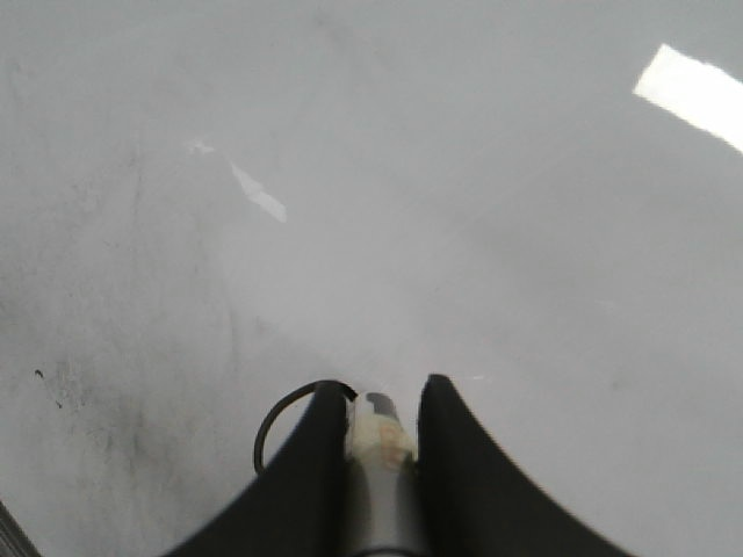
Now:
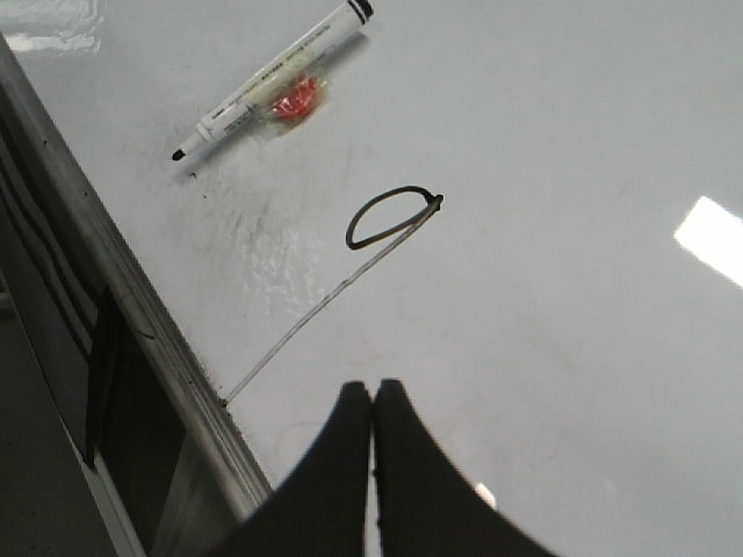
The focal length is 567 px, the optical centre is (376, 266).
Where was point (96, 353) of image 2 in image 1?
hidden
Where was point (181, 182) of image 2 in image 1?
[27, 384]
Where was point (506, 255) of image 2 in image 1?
hidden
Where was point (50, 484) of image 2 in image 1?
hidden
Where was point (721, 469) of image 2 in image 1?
out of view
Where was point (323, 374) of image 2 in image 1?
out of view
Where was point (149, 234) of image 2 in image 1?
[5, 465]
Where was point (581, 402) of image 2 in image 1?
out of view
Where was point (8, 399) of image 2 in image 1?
out of view
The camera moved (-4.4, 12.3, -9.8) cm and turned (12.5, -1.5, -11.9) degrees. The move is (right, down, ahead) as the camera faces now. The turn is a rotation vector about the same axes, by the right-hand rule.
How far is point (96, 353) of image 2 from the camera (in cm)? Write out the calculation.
Match in image 1: hidden, so can't triangulate
Depth by eye ≈ 51.0 cm
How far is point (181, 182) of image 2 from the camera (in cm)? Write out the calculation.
Match in image 1: (27, 384)
Lens distortion: small
Corrected for the turn = (27, 384) rotated by (-12.5, 1.5, 11.9) degrees = (-3, 438)
Disparity in y = 438 - 182 = 256 px
Pixels from centre = 438 - 266 = 172 px
Depth = (focal length · move down - pixels from centre · move ahead) / disparity = (567 · 12.3 - 172 · (-9.8)) / 256 = (6974.1 - (-1685.6)) / 256 = 8659.7 / 256 = 33.8 cm
